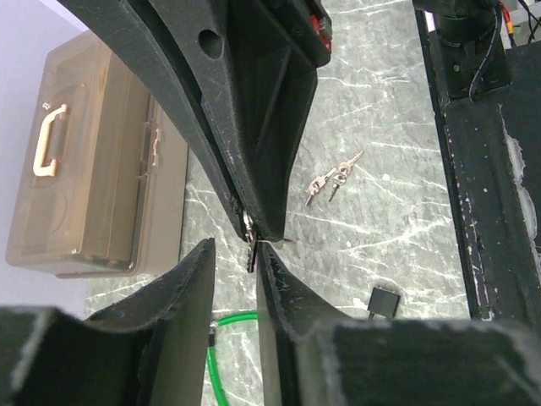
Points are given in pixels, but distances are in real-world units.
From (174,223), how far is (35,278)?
297 millimetres

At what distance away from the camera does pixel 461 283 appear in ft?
1.451

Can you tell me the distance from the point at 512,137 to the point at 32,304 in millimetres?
813

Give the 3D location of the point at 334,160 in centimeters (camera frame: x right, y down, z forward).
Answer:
(9.6, -6.5, 56.1)

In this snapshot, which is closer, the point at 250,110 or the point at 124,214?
the point at 250,110

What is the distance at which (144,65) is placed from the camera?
5.06 inches

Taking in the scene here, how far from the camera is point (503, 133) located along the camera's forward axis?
18.11 inches

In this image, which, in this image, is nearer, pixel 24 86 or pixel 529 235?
pixel 529 235

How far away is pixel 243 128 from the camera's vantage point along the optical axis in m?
0.135

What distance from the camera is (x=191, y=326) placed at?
91 mm

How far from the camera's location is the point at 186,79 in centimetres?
13.0

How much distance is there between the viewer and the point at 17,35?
0.699 metres

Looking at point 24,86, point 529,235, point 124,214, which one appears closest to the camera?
point 529,235

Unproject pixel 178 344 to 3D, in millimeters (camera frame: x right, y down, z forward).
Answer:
(-19, 29, 75)

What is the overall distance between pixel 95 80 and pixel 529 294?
25.87 inches

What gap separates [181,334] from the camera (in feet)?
0.253

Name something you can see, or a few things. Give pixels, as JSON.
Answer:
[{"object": "tiny thin silver-metal key", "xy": [251, 247]}]

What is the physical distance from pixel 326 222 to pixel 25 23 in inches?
28.76
